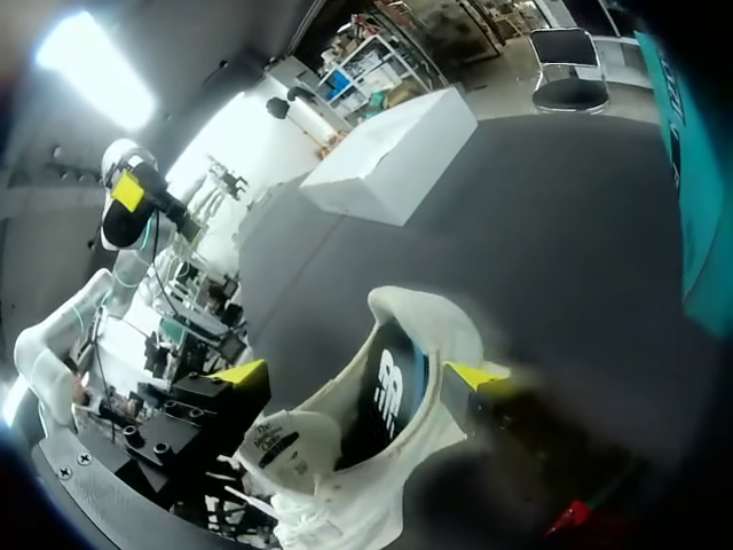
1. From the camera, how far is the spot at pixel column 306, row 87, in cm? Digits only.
354.7
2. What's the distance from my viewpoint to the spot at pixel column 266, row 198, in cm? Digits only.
230.0
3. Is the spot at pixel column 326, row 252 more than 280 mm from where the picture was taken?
yes
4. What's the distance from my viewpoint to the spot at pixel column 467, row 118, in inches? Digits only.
14.1
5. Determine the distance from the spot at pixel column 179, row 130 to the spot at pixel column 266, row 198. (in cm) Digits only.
287.2
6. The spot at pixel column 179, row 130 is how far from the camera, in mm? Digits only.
2765
